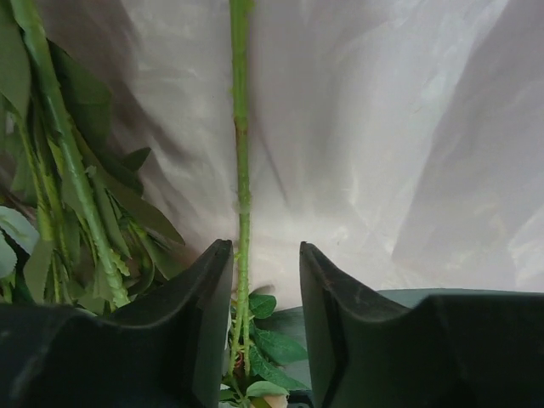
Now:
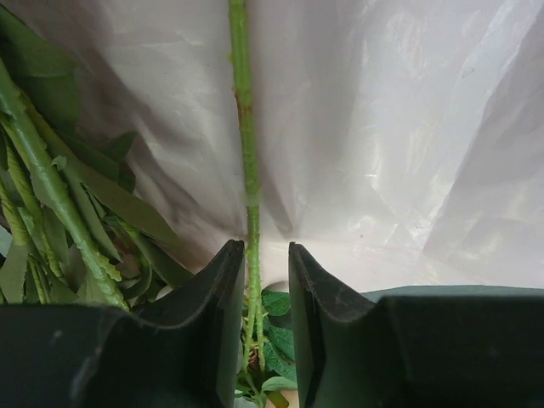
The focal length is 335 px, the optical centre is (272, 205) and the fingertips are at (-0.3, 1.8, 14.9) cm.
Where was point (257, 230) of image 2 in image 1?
[247, 236]
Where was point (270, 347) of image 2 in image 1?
[255, 350]
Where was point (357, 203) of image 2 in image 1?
[334, 214]
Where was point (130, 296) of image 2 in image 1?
[131, 293]
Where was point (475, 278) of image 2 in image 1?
[436, 282]
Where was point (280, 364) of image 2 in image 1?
[265, 367]
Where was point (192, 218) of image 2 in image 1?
[190, 223]
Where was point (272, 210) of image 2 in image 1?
[260, 218]
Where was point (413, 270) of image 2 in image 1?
[383, 275]
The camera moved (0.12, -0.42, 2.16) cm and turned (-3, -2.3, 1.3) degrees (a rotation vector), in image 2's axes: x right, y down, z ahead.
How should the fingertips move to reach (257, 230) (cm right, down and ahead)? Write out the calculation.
Match in image 1: (247, 236)
Lens distortion: small
Corrected for the turn = (247, 236) rotated by (3, 2.3, -1.3) degrees = (261, 219)
Parallax in y = 219 - 230 = -11 px
Pixels from centre = 219 - 205 = 14 px
Depth = (focal length × move down - pixels from centre × move ahead) / parallax = (335 × (-0.42) - 14 × 2.16) / (-11) = (-140.7 - 30.24) / (-11) = -170.94 / (-11) = 15.5 cm
Right of the camera = (x - centre x) × depth / focal length = (257 - 272) × 15.5 / 335 = -0.7 cm
Down from the camera = (y - centre y) × depth / focal length = (230 - 205) × 15.5 / 335 = 1.2 cm
From the fingertips = (right, down, depth) - fingertips = (-0.7, 1.2, 15.5) - (-0.3, 1.8, 14.9) = (-0.4, -0.6, 0.6) cm
Would closing now pinch that exact spot? maybe
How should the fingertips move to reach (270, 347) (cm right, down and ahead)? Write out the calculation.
Match in image 1: (255, 350)
Lens distortion: small
Corrected for the turn = (255, 350) rotated by (3, 2.3, -1.3) degrees = (272, 330)
Parallax in y = 330 - 347 = -17 px
Pixels from centre = 330 - 205 = 125 px
Depth = (focal length × move down - pixels from centre × move ahead) / parallax = (335 × (-0.42) - 125 × 2.16) / (-17) = (-140.7 - 270) / (-17) = -410.7 / (-17) = 24.2 cm
Right of the camera = (x - centre x) × depth / focal length = (270 - 272) × 24.2 / 335 = -0.1 cm
Down from the camera = (y - centre y) × depth / focal length = (347 - 205) × 24.2 / 335 = 10.3 cm
From the fingertips = (right, down, depth) - fingertips = (-0.1, 10.3, 24.2) - (-0.3, 1.8, 14.9) = (0.2, 8.5, 9.3) cm
Would closing now pinch that exact spot? no
